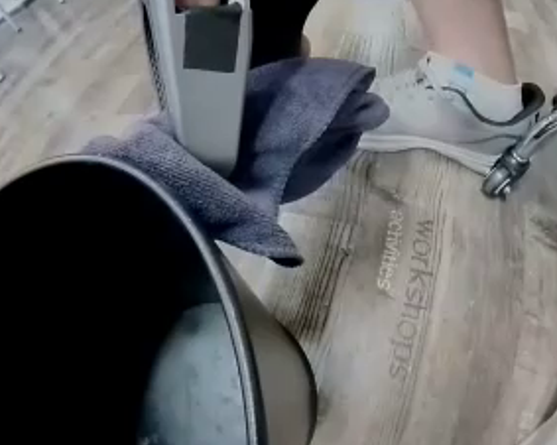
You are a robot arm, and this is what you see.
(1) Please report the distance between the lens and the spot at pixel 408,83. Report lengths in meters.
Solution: 0.355
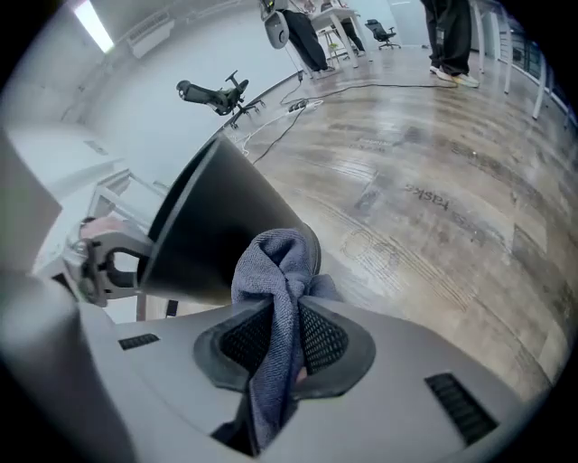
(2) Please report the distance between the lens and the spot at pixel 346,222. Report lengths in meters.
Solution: 0.286
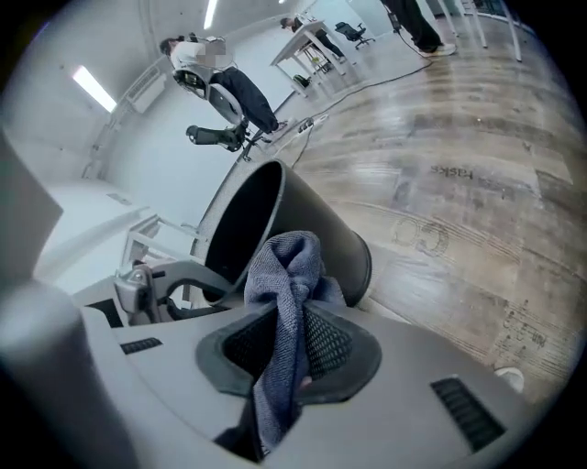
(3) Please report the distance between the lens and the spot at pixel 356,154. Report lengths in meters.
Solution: 0.434
